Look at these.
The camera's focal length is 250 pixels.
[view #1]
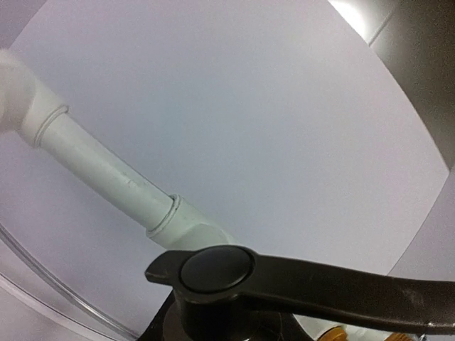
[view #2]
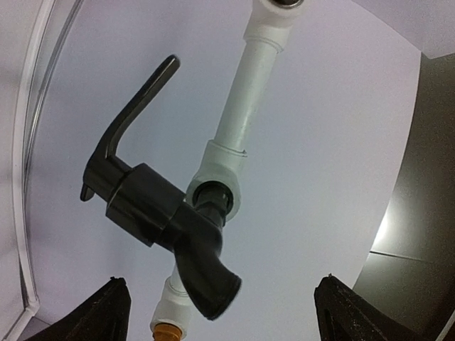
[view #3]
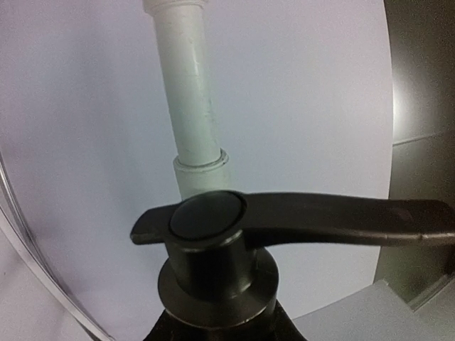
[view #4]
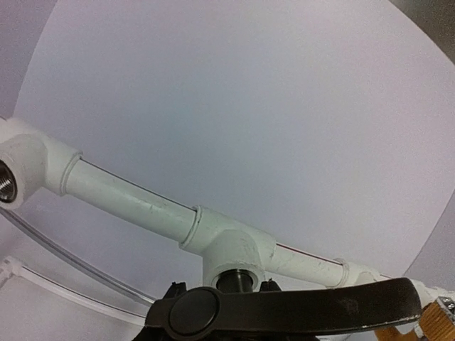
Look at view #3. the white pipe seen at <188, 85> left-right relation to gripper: left
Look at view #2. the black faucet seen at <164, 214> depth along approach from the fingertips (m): 0.012
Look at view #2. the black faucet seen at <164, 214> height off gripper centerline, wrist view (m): 0.033 up
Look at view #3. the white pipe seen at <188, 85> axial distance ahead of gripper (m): 0.042
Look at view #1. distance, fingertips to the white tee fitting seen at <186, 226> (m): 0.055
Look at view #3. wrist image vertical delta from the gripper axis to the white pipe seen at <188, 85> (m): 0.076 up
